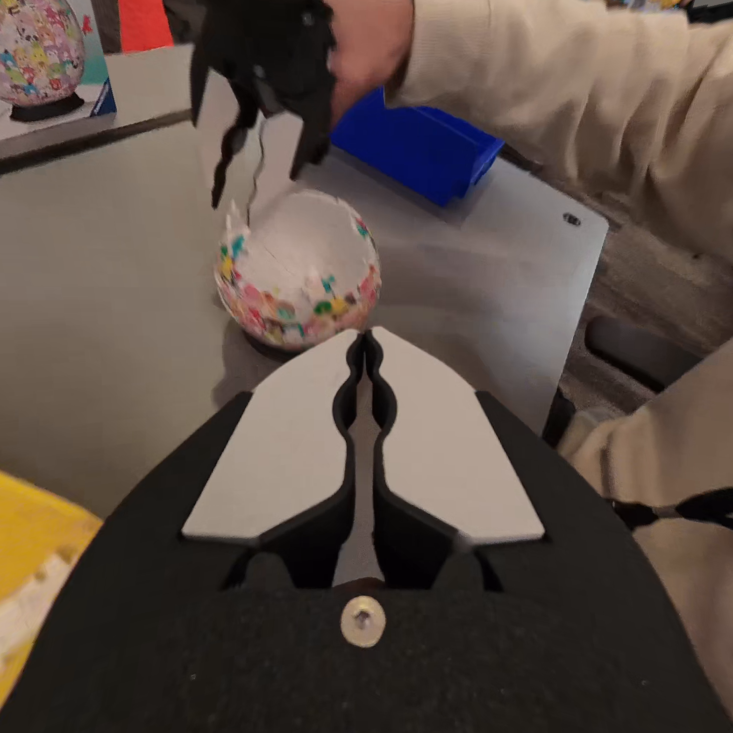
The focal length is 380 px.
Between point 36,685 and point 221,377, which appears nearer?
point 36,685

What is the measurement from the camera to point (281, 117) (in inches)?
10.10

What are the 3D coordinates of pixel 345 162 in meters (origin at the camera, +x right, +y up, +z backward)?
(-0.030, 0.301, -0.550)

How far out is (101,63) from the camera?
42.8 cm

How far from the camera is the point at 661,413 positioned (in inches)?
13.78

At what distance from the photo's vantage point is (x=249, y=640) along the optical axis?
0.048m

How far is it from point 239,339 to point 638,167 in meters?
0.377

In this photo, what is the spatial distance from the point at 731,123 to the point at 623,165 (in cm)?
6.9

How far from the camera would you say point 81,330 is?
304mm

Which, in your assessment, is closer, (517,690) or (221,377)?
(517,690)

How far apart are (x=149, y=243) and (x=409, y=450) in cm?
39.2

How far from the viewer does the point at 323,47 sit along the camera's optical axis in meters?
0.232

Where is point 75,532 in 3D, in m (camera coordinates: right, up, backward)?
(-0.158, -0.091, -0.208)

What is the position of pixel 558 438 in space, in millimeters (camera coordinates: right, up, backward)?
(237, -89, -461)

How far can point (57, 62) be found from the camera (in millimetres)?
394

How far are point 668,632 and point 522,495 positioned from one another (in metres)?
0.025

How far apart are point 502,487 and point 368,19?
0.330 metres

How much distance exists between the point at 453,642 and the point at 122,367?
32.2cm

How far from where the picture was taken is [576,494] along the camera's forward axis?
70mm

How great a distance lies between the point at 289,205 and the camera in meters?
0.285

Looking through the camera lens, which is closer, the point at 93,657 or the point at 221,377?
the point at 93,657
